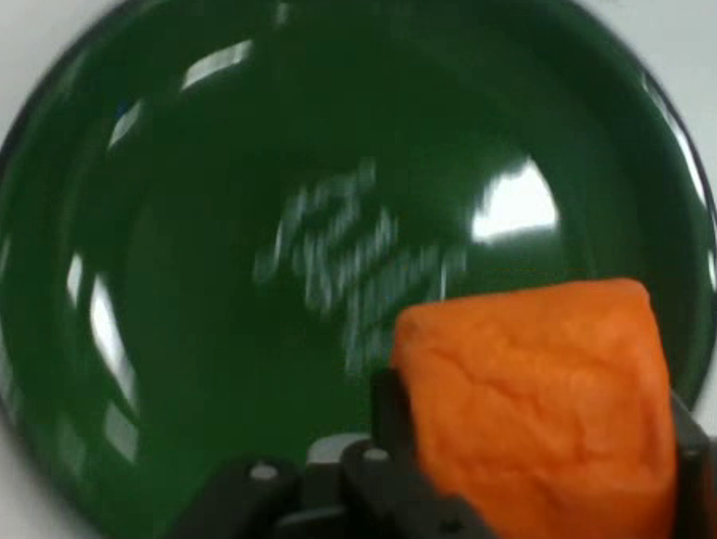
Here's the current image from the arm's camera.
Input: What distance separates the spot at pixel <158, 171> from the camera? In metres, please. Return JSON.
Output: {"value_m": 0.331}
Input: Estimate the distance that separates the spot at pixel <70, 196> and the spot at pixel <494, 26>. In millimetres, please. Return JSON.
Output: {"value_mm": 157}
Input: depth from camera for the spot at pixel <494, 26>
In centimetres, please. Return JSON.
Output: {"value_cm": 33.8}
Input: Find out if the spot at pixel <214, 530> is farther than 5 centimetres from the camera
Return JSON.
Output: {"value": true}
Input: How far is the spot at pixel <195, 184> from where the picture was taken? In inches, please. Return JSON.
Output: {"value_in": 12.9}
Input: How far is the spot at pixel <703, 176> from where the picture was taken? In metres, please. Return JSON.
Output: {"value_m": 0.340}
